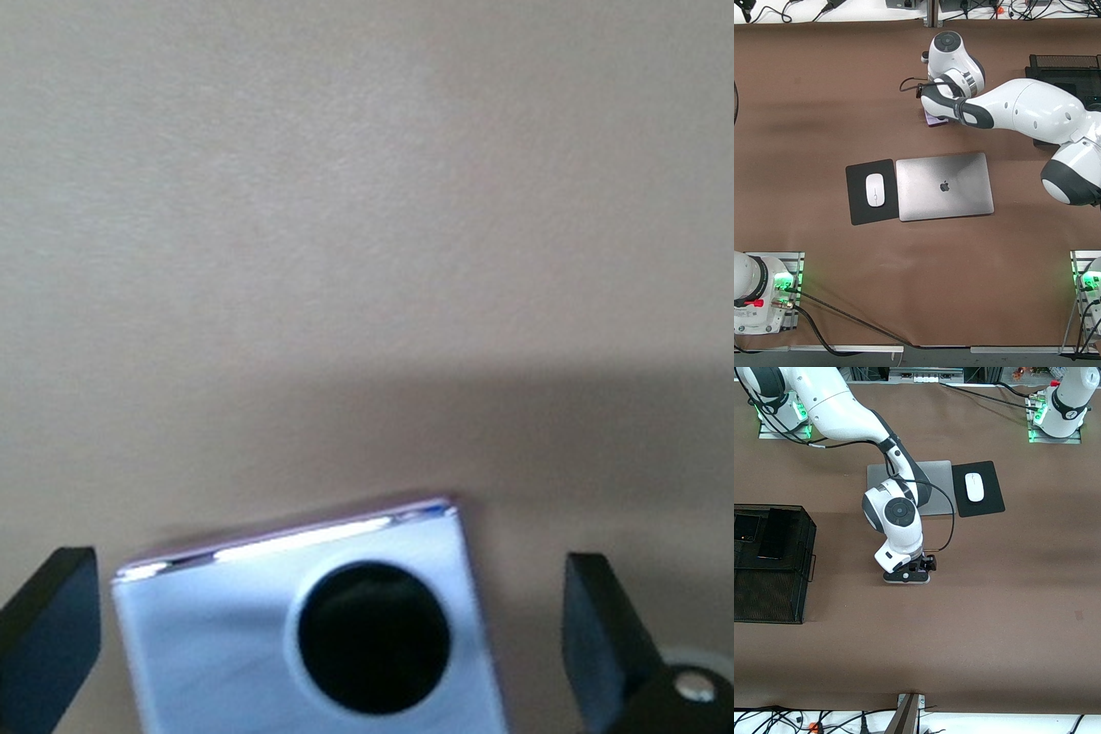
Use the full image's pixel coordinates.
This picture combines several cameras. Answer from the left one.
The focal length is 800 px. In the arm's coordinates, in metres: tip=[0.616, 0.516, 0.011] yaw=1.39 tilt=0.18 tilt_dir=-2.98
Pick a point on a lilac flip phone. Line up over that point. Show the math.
Lilac flip phone: pixel (312, 650)
Spot straight below the gripper: (338, 569)
Gap right in the image ≈ -0.006 m
Gap up in the image ≈ -0.016 m
Image right, in the arm's axes = (cos(yaw), sin(yaw)) = (cos(1.39), sin(1.39)) = (0.180, 0.984)
Image up, in the arm's axes = (-sin(yaw), cos(yaw)) = (-0.984, 0.180)
Move = gap right × image right + gap up × image up = -0.006 × (0.180, 0.984) + (-0.016) × (-0.984, 0.180) = (0.015, -0.009) m
Target = tip + move = (0.616, 0.516) + (0.015, -0.009) = (0.631, 0.507) m
Length of the move = √(0.015² + (-0.009)²) = 0.017 m
Lined up before the move (within 0.02 m)? 0.017 < 0.02, so yes
